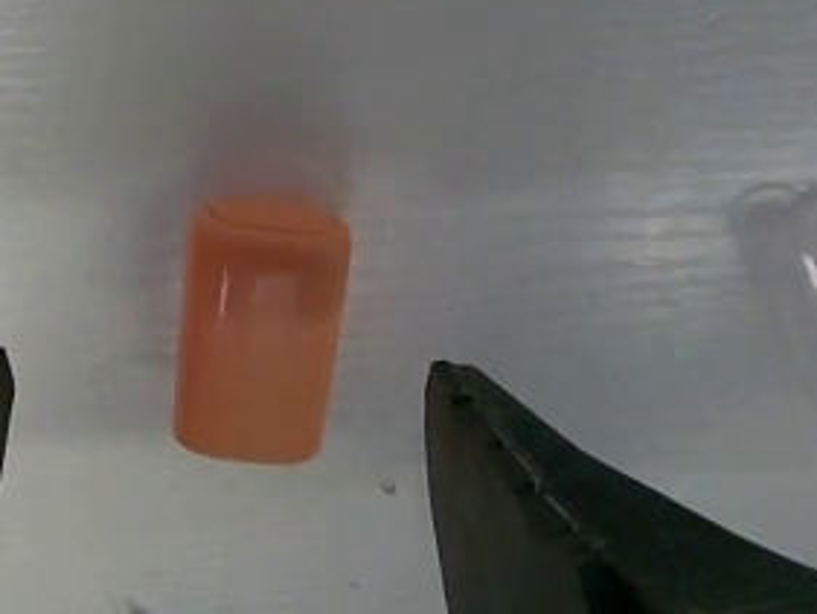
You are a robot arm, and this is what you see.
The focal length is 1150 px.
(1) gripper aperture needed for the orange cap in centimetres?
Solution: 2.3 centimeters
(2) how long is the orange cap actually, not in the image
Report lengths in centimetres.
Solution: 4.0 centimeters
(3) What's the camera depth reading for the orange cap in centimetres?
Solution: 16.0 centimeters
